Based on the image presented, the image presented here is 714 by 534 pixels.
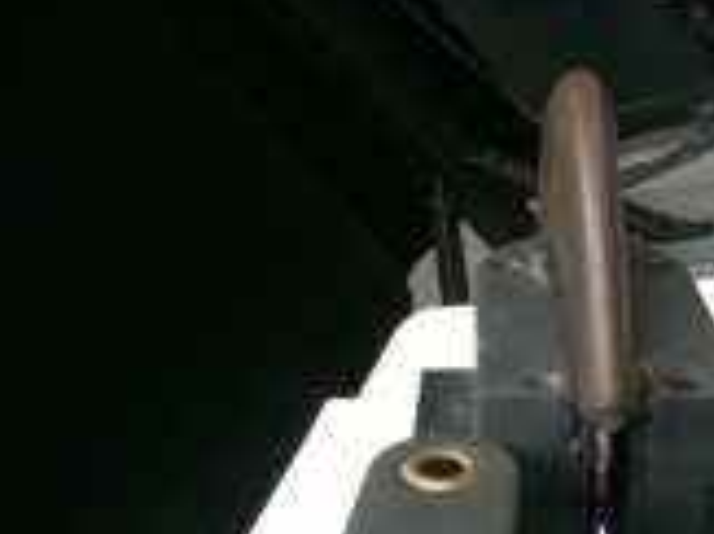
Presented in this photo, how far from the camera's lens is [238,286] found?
1516 mm

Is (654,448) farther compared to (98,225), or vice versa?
(98,225)

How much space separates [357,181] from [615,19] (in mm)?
525

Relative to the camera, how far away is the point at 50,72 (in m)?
1.336

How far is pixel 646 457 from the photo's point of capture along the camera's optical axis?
0.078 m

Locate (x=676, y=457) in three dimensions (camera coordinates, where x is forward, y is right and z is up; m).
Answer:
(0.078, 0.027, -0.016)

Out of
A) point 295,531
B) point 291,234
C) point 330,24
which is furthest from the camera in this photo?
point 291,234

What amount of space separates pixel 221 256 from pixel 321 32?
372 millimetres

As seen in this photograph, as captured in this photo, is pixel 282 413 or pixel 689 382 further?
pixel 282 413

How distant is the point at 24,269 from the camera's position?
1.292 m

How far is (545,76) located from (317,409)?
2.327 feet

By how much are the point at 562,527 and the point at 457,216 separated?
64.18 inches

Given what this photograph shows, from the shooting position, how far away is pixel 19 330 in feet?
4.205

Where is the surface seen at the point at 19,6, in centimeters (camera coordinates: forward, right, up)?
(131.3, -43.4, 34.1)

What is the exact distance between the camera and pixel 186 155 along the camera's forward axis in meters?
1.473

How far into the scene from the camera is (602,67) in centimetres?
166.1

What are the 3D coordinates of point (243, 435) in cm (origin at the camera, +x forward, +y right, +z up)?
(149.1, -16.7, -25.7)

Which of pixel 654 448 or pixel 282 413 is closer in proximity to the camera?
pixel 654 448

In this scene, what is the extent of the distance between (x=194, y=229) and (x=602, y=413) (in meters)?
1.418

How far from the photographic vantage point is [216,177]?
4.956 feet

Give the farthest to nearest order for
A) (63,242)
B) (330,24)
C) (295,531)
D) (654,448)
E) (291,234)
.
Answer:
(291,234) > (330,24) > (63,242) > (295,531) > (654,448)

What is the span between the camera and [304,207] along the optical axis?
1.620m

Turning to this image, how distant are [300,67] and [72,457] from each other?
2.244 ft
